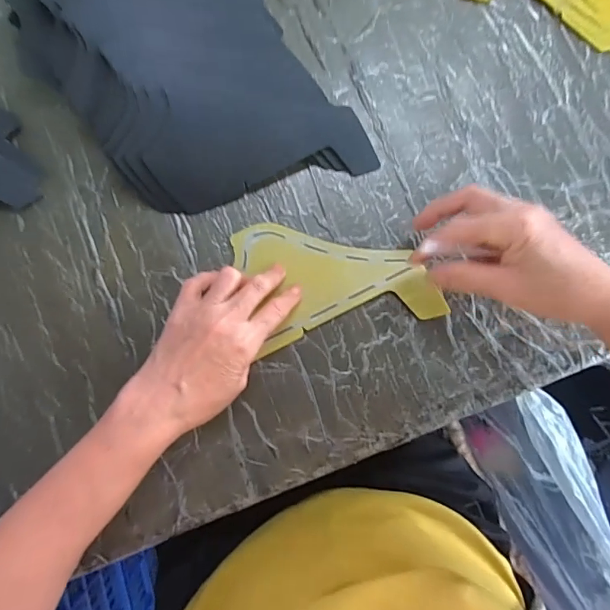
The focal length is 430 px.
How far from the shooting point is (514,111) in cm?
39.4

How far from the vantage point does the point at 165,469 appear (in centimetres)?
35.7

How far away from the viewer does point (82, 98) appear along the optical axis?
338 millimetres

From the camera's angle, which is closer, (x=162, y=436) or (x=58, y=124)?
(x=162, y=436)

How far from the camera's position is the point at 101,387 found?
1.188 feet

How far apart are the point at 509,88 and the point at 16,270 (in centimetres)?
47.6

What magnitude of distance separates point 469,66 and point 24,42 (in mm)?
402

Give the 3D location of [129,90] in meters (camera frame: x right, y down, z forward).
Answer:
(-0.145, -0.177, 0.332)

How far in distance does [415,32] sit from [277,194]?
0.208 metres

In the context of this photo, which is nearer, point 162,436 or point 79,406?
point 162,436

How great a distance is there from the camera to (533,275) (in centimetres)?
29.1

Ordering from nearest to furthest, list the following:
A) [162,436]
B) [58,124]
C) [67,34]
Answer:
[162,436] < [67,34] < [58,124]

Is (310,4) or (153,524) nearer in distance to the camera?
(153,524)

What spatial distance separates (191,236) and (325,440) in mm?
208

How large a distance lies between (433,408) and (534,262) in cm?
14.4

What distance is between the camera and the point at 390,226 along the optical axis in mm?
385

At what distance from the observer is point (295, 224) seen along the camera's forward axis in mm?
383

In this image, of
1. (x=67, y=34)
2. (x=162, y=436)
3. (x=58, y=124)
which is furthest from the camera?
(x=58, y=124)

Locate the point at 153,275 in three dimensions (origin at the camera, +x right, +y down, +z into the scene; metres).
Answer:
(-0.135, -0.028, 0.373)

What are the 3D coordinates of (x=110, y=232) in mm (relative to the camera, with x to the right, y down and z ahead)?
(-176, -67, 375)

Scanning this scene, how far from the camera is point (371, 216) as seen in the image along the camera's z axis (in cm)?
38.6

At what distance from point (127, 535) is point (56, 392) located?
12.7 cm

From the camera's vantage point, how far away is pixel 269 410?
365 mm
